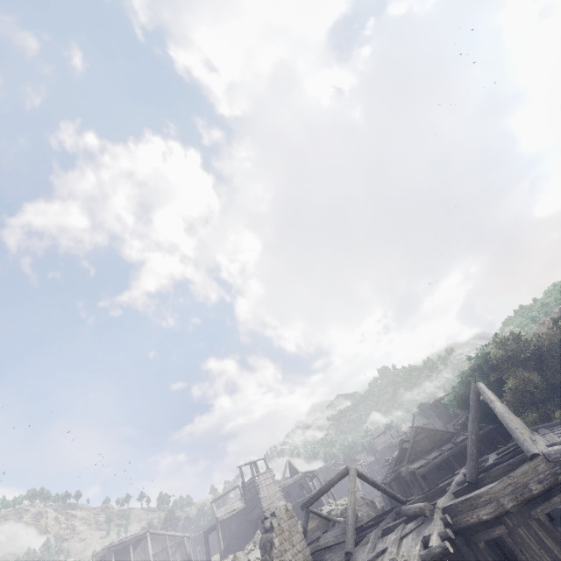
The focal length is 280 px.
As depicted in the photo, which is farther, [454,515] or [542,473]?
[454,515]

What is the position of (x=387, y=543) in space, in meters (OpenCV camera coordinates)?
(4.36, 10.67, 11.40)

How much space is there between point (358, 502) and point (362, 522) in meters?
28.6

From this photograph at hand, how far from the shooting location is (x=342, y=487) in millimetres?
72812

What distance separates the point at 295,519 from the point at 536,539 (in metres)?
9.42

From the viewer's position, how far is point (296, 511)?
42.2 m

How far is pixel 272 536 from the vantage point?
11680 mm

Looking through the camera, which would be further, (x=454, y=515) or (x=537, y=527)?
(x=454, y=515)

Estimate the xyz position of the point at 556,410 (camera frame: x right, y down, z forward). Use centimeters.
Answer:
(1973, 932, 2008)

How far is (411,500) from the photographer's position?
17719 millimetres

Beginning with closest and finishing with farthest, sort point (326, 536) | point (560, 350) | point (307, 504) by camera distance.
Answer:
point (326, 536), point (307, 504), point (560, 350)

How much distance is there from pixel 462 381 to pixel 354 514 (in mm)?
41632

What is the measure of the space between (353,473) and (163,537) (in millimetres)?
43729

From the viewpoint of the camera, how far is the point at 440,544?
30.7 feet

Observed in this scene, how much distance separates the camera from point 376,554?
1111cm

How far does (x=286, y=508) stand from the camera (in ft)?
44.5

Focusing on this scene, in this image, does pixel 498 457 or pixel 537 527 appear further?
pixel 498 457

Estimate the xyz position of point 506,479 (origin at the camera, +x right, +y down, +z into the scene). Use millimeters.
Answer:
(8430, 7448, 10477)

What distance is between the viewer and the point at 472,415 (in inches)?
562

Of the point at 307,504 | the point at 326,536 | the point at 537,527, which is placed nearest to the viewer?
the point at 537,527

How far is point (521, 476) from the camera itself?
33.7 ft

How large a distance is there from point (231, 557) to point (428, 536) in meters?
26.3

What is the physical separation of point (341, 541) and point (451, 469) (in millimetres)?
28173
